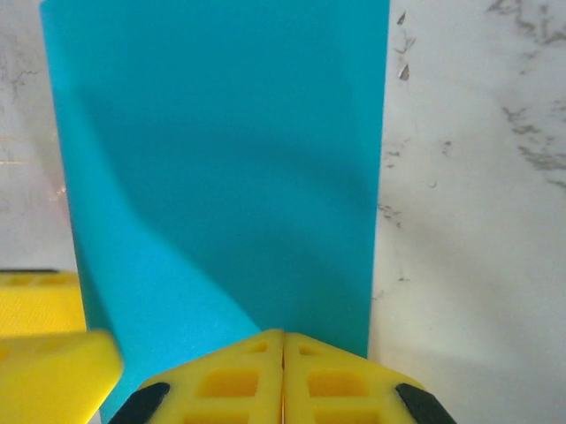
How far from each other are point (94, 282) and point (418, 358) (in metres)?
0.129

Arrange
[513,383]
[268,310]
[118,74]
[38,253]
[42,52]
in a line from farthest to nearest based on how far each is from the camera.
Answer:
[38,253]
[42,52]
[118,74]
[268,310]
[513,383]

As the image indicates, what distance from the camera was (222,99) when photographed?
0.096 metres

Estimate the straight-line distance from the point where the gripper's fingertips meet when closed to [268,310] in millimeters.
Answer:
11

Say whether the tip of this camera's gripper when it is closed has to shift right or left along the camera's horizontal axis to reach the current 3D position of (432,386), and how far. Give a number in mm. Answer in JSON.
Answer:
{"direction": "right", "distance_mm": 30}

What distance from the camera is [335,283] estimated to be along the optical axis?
0.082 m

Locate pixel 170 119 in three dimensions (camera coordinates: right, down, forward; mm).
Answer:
(-36, -30, 110)

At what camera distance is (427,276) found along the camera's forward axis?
6.9 cm

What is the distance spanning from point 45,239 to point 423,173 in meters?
0.216

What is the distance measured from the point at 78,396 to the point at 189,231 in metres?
0.052

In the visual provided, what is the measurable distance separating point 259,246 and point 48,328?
101 mm

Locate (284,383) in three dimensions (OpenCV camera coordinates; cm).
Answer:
(0.0, 3.3, 6.7)

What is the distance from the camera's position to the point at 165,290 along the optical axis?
0.394ft

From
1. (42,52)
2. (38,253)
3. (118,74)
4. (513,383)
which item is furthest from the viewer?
(38,253)

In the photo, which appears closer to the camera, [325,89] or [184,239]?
[325,89]

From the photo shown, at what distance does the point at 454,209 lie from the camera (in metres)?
0.065

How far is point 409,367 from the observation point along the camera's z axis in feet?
0.243

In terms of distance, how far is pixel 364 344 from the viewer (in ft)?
0.262

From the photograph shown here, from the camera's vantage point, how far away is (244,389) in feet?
0.235

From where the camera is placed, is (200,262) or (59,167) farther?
(59,167)

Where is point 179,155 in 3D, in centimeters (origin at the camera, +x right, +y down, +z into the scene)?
(-3.2, -1.9, 10.9)

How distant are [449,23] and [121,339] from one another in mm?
148

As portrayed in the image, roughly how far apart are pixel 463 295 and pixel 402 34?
0.051 metres

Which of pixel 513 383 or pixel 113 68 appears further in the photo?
pixel 113 68

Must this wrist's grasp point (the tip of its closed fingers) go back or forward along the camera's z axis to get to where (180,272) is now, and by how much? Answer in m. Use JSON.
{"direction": "forward", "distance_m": 0.022}

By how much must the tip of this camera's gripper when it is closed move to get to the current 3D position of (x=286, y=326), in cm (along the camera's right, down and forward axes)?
(0.0, -0.6, 0.0)

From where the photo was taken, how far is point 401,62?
6.8cm
